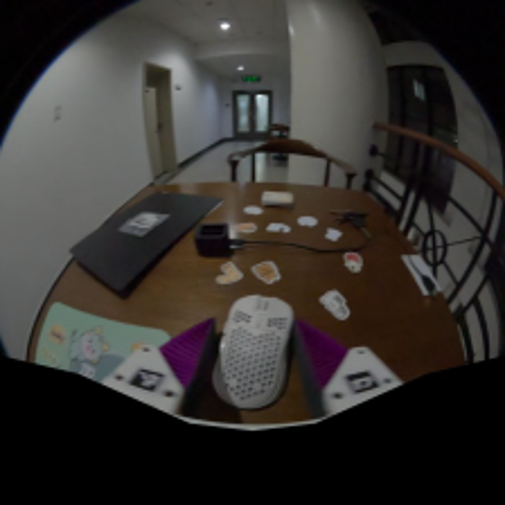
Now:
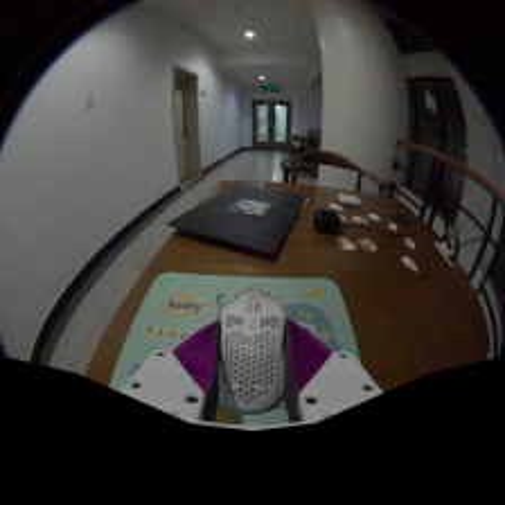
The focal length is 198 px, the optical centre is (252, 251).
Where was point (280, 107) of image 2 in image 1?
[261, 96]
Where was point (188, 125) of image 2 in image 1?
[162, 120]
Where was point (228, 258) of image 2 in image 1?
[94, 291]
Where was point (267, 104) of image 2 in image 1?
[247, 94]
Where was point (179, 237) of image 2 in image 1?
[75, 264]
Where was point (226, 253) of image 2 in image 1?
[94, 285]
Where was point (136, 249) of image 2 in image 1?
hidden
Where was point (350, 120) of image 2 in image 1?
[320, 104]
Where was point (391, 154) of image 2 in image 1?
[367, 140]
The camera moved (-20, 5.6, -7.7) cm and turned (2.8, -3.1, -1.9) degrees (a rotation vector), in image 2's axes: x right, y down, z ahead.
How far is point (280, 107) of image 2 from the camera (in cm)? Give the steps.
Same point in image 1: (261, 96)
Lens distortion: too large to triangulate
Estimated depth: about 522.3 cm
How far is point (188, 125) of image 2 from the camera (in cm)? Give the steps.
Same point in image 1: (162, 120)
Lens distortion: too large to triangulate
Estimated depth: about 284.0 cm
